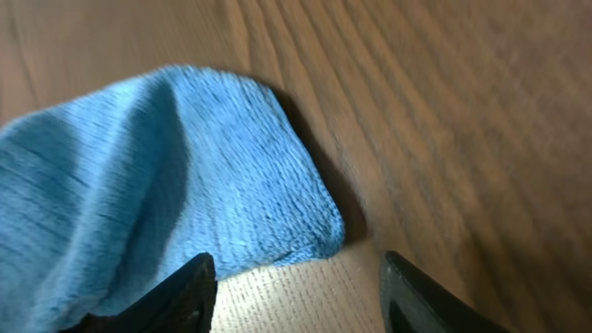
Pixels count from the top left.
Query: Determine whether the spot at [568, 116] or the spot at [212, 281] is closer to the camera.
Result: the spot at [212, 281]
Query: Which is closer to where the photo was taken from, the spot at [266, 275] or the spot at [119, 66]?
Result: the spot at [266, 275]
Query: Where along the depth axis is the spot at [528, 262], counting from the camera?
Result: 11.9 centimetres
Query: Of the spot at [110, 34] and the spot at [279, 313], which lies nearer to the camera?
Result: the spot at [279, 313]
